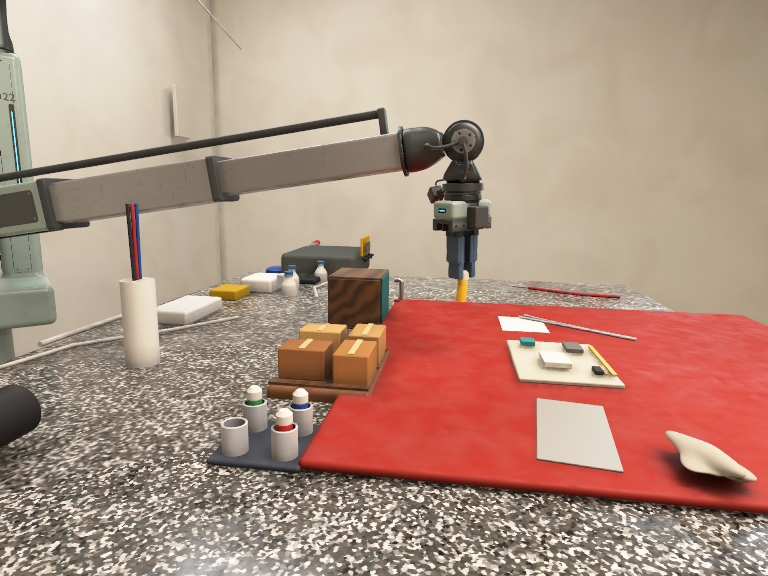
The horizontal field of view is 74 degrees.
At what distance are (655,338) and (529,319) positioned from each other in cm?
26.4

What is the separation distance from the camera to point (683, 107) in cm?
271.7

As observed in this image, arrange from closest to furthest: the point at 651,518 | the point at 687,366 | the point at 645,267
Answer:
the point at 651,518 → the point at 687,366 → the point at 645,267

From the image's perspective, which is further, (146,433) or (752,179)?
(752,179)

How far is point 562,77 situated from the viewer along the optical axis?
9.109 ft

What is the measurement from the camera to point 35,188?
94.7cm

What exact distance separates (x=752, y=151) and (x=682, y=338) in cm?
226.1

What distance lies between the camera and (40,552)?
1.419ft

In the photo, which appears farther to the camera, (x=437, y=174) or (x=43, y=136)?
(x=437, y=174)

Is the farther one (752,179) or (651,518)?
(752,179)

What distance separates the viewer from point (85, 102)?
80.11 inches

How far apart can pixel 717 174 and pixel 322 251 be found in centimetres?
226.0

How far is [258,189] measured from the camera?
89.6 cm

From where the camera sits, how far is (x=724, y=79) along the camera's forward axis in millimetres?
2666

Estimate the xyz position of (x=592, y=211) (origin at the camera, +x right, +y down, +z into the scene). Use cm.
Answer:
(117.7, -43.2, 287.7)

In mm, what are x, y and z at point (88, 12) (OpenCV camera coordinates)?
(-1177, -1097, 2030)

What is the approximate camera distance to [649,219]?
111.86 inches

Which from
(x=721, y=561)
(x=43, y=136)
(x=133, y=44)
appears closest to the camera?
(x=721, y=561)

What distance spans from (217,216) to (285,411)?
2842 millimetres

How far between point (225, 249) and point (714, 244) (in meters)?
2.865

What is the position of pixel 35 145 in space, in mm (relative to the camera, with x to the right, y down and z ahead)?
(-1235, -505, 1805)

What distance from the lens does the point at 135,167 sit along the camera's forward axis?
2.365 metres

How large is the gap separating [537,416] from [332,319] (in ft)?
1.928
